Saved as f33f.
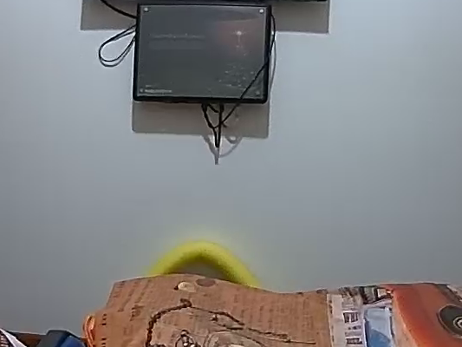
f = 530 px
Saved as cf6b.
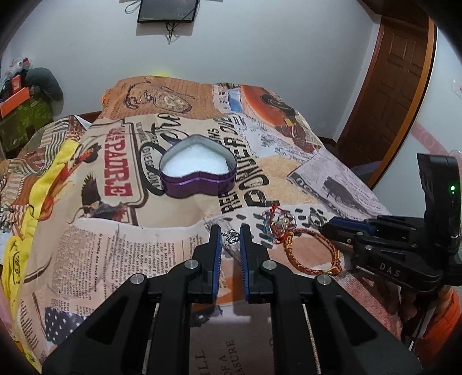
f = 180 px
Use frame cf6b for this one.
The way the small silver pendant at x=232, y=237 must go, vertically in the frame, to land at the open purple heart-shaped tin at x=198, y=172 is up.
